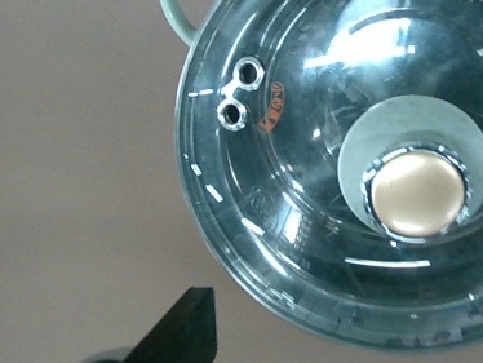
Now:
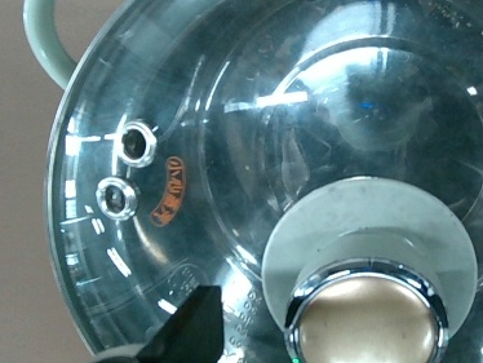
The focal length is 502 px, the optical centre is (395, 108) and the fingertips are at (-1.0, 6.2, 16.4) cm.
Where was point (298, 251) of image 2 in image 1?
[366, 146]
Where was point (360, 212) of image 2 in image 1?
[410, 119]
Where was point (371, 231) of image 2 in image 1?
[417, 132]
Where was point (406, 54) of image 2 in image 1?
[431, 23]
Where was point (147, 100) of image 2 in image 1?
[253, 44]
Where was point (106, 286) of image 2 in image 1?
[223, 190]
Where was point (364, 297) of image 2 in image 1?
[416, 167]
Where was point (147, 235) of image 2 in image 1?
[253, 143]
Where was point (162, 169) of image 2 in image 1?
[266, 92]
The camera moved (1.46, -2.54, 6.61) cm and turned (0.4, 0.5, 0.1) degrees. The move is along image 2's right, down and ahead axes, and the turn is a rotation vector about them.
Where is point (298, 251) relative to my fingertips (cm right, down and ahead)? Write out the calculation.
In image 1: (366, 146)
Lens distortion: small
Corrected for the turn = (366, 146) rotated by (-0.4, -0.5, -0.1) degrees = (362, 150)
Parallax in y = 150 - 251 = -101 px
Pixels from centre = 150 - 108 = 42 px
Depth = (focal length × move down - pixels from centre × move ahead) / parallax = (502 × (-2.54) - 42 × 6.61) / (-101) = (-1275.08 - 277.62) / (-101) = -1552.7 / (-101) = 15.4 cm
Right of the camera = (x - centre x) × depth / focal length = (298 - 395) × 15.4 / 502 = -3.0 cm
Down from the camera = (y - centre y) × depth / focal length = (251 - 108) × 15.4 / 502 = 4.4 cm
From the fingertips = (right, down, depth) - fingertips = (-3.0, 4.4, 15.4) - (-1.0, 6.2, 16.4) = (-2.0, -1.8, -1.0) cm
Would the fingertips close on that exact spot? no
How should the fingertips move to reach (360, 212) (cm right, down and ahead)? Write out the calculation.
In image 1: (410, 119)
Lens distortion: small
Corrected for the turn = (410, 119) rotated by (-0.4, -0.5, -0.1) degrees = (406, 122)
Parallax in y = 122 - 212 = -90 px
Pixels from centre = 122 - 108 = 14 px
Depth = (focal length × move down - pixels from centre × move ahead) / parallax = (502 × (-2.54) - 14 × 6.61) / (-90) = (-1275.08 - 92.54) / (-90) = -1367.62 / (-90) = 15.2 cm
Right of the camera = (x - centre x) × depth / focal length = (360 - 395) × 15.2 / 502 = -1.1 cm
Down from the camera = (y - centre y) × depth / focal length = (212 - 108) × 15.2 / 502 = 3.1 cm
From the fingertips = (right, down, depth) - fingertips = (-1.1, 3.1, 15.2) - (-1.0, 6.2, 16.4) = (-0.1, -3.1, -1.2) cm
Would the fingertips close on that exact spot? no
